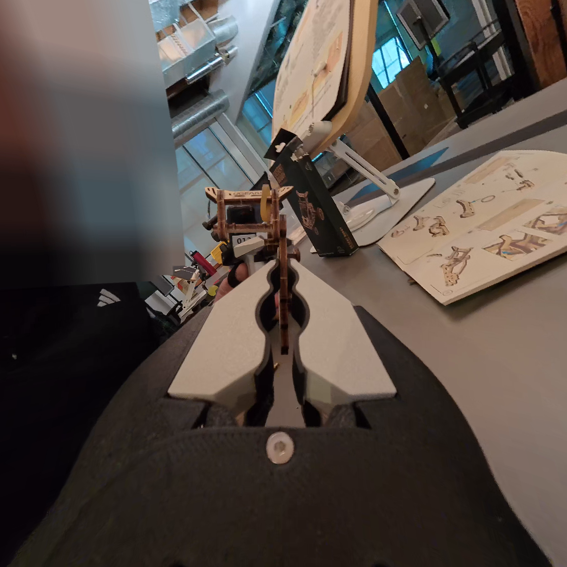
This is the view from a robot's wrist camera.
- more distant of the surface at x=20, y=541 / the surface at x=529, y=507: The surface at x=20, y=541
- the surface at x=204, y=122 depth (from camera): 452 cm
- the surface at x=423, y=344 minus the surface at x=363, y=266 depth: -15 cm
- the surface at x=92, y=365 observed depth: 23 cm
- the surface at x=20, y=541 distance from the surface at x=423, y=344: 36 cm
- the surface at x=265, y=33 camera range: 311 cm
